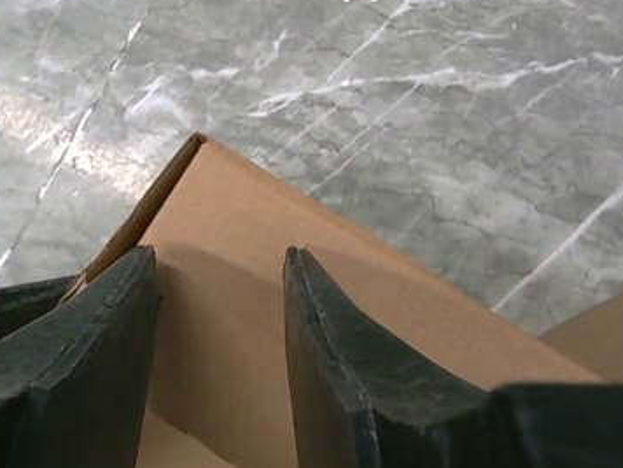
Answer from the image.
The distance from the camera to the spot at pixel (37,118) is 255 mm.
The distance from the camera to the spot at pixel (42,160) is 253 mm.
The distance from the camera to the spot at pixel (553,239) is 262 mm.
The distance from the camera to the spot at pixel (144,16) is 263 mm.
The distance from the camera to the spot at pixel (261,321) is 154 mm.
